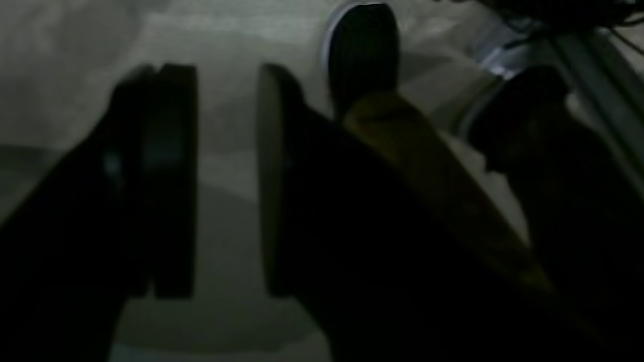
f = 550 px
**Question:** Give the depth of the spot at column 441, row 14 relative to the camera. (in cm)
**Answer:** It's 28.7 centimeters away.

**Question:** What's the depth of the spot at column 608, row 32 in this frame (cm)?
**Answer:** Looks like 29.6 centimeters.

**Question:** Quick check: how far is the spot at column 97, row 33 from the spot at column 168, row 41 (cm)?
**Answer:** It's about 3.8 centimeters.

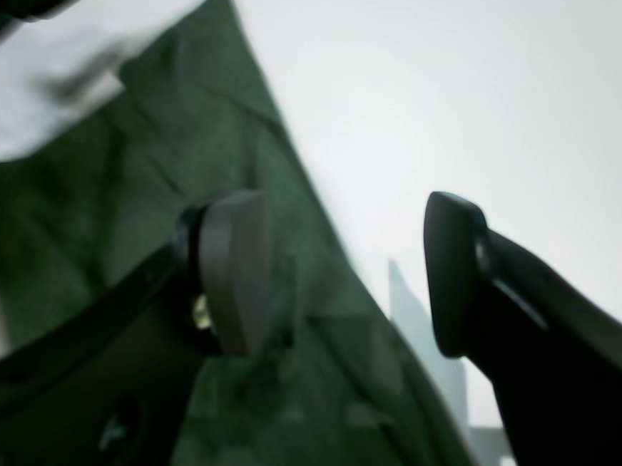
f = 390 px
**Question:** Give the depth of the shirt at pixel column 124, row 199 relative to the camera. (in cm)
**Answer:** It's 27.0 centimeters away.

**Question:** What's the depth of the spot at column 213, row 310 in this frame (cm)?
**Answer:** Looks like 8.8 centimeters.

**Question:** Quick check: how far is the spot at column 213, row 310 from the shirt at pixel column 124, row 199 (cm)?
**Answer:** It's about 21.0 centimeters.

